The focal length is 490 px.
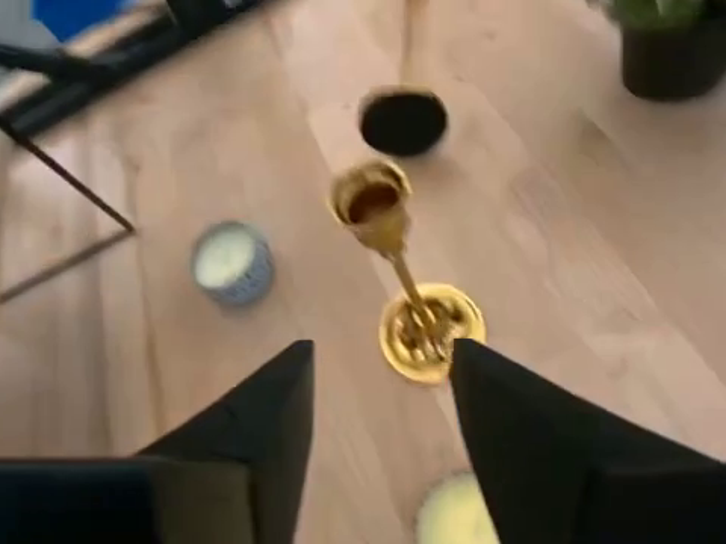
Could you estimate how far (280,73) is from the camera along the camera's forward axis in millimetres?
503

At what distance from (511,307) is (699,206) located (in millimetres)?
132

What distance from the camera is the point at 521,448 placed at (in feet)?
0.248

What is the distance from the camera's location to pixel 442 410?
303 millimetres

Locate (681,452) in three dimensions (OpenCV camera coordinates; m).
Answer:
(0.039, 0.022, 0.062)

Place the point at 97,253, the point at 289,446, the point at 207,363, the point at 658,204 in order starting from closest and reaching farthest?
the point at 289,446
the point at 658,204
the point at 207,363
the point at 97,253

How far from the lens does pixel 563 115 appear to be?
1.240 feet

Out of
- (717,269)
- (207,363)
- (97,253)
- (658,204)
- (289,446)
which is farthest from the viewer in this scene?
(97,253)

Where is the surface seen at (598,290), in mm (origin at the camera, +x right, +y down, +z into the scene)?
(145, 12, 311)

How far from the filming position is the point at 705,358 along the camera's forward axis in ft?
0.908

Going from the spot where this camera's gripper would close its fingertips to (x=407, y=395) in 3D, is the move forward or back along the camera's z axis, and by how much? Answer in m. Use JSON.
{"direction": "forward", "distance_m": 0.204}

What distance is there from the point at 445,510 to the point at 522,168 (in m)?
0.241

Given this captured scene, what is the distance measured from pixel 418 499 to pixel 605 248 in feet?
0.641

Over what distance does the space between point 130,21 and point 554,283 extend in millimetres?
623

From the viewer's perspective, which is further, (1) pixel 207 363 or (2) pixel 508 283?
(1) pixel 207 363

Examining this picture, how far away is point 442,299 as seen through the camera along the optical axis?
32.9cm

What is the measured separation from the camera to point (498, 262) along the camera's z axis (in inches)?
13.31

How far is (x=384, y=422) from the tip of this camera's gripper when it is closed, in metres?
0.214

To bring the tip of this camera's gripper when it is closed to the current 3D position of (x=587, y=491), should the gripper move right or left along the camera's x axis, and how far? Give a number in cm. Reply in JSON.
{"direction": "right", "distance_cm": 2.2}

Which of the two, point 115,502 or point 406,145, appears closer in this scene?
point 115,502

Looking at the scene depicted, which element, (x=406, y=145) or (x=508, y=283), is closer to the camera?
(x=508, y=283)

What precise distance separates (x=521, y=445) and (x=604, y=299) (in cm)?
26.2

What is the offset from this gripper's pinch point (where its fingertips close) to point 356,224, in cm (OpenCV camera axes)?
(-0.7, -3.8, 8.4)

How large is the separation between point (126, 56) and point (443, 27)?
37.2 cm

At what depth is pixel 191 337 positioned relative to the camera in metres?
0.382

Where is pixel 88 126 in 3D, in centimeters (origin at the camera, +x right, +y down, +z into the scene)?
(-33.0, -17.5, 56.8)

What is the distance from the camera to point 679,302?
0.294m
